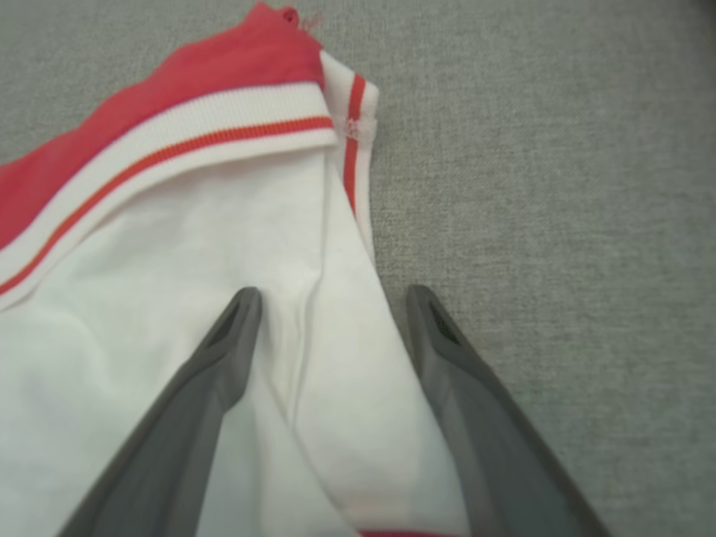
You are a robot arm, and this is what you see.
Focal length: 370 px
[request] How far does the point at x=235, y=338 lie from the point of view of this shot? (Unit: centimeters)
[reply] 8.1 cm
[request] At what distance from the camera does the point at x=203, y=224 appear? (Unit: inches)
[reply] 4.1 in
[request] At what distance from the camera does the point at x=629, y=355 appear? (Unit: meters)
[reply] 0.092 m
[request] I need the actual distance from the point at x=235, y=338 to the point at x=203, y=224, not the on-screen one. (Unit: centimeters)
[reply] 4.1 cm
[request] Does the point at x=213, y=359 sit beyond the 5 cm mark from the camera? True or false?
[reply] true
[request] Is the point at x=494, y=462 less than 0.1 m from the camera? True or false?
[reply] true
